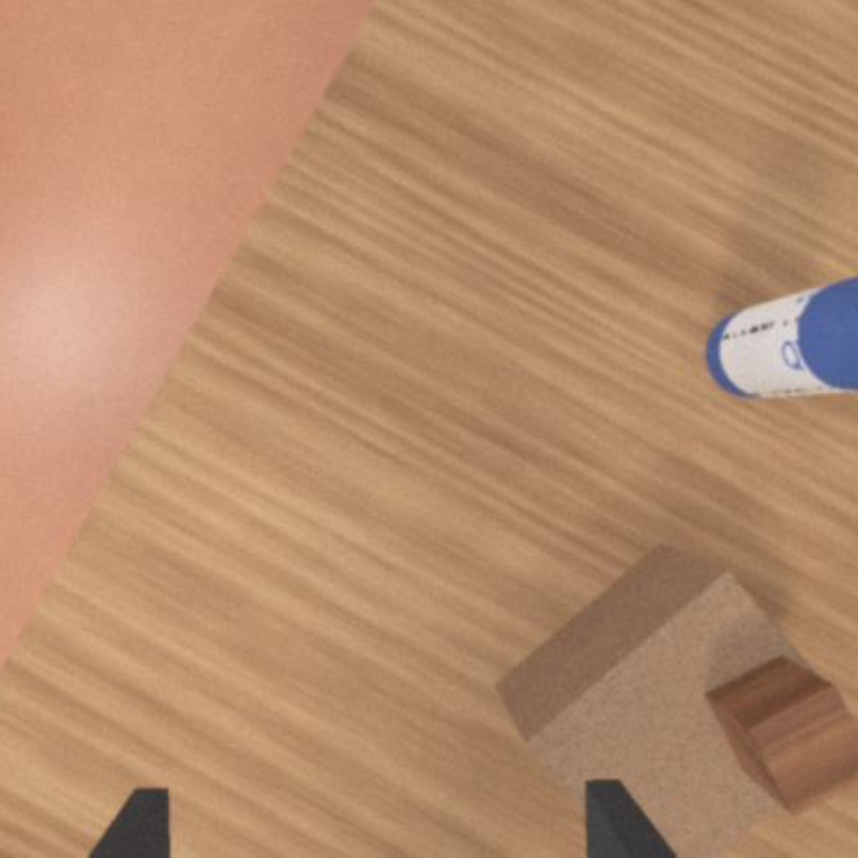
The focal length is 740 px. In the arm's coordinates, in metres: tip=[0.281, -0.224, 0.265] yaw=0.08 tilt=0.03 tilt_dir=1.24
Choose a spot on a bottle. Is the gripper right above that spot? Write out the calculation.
Bottle: at (857, 334)
Spot straight below the gripper: (365, 571)
Gap right in the image ≈ 0.171 m
Gap up in the image ≈ 0.099 m
Image right, in the arm's axes = (cos(yaw), sin(yaw)) = (cos(0.08), sin(0.08)) = (0.997, 0.080)
Image up, in the arm's axes = (-sin(yaw), cos(yaw)) = (-0.080, 0.997)
Move = gap right * image right + gap up * image up = 0.171 * (0.997, 0.080) + 0.099 * (-0.080, 0.997) = (0.163, 0.112) m
Target = tip + move = (0.281, -0.224) + (0.163, 0.112) = (0.444, -0.112) m
Length of the move = sqrt(0.163^2 + 0.112^2) = 0.198 m
Lined up (within 0.02 m)? 0.198 >= 0.02, so no
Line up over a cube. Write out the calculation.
Cube: at (791, 733)
Spot straight below the gripper: (365, 571)
Gap right in the image ≈ 0.144 m
Gap up in the image ≈ -0.039 m
Image right, in the arm's axes = (cos(yaw), sin(yaw)) = (cos(0.08), sin(0.08)) = (0.997, 0.080)
Image up, in the arm's axes = (-sin(yaw), cos(yaw)) = (-0.080, 0.997)
Move = gap right * image right + gap up * image up = 0.144 * (0.997, 0.080) + (-0.039) * (-0.080, 0.997) = (0.147, -0.027) m
Target = tip + move = (0.281, -0.224) + (0.147, -0.027) = (0.428, -0.251) m
Length of the move = sqrt(0.147^2 + (-0.027)^2) = 0.149 m
Lined up before moving (within 0.02 m)? 0.149 >= 0.02, so no
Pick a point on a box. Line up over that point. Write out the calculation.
Box: at (652, 697)
Spot straight below the gripper: (365, 571)
Gap right in the image ≈ 0.110 m
Gap up in the image ≈ -0.038 m
Image right, in the arm's axes = (cos(yaw), sin(yaw)) = (cos(0.08), sin(0.08)) = (0.997, 0.080)
Image up, in the arm's axes = (-sin(yaw), cos(yaw)) = (-0.080, 0.997)
Move = gap right * image right + gap up * image up = 0.110 * (0.997, 0.080) + (-0.038) * (-0.080, 0.997) = (0.113, -0.029) m
Target = tip + move = (0.281, -0.224) + (0.113, -0.029) = (0.394, -0.253) m
Length of the move = sqrt(0.113^2 + (-0.029)^2) = 0.117 m
Lined up before moving (within 0.02 m)? 0.117 >= 0.02, so no
